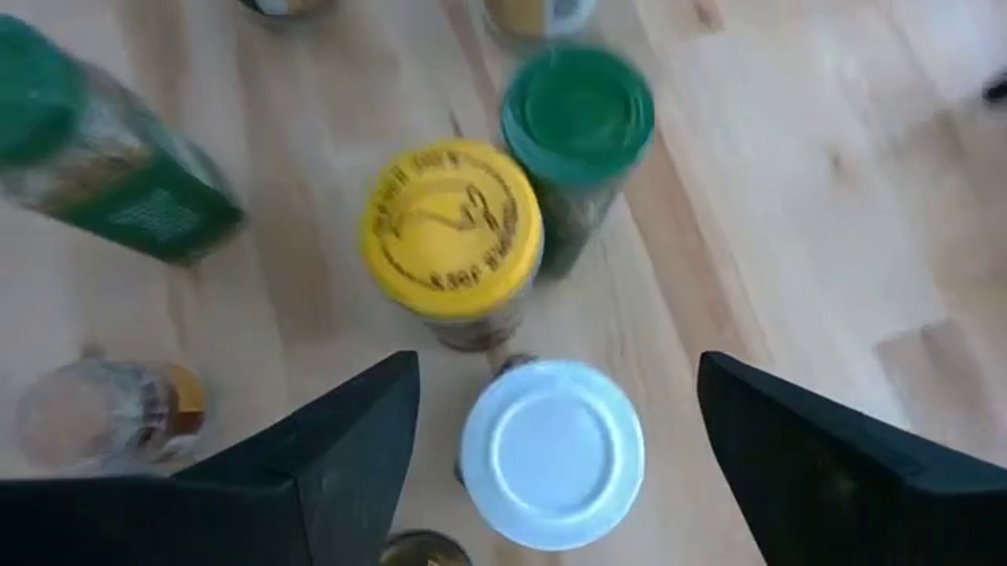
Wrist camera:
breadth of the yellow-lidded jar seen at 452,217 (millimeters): 49
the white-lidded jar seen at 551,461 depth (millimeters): 123
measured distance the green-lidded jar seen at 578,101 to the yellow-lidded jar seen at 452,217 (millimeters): 49
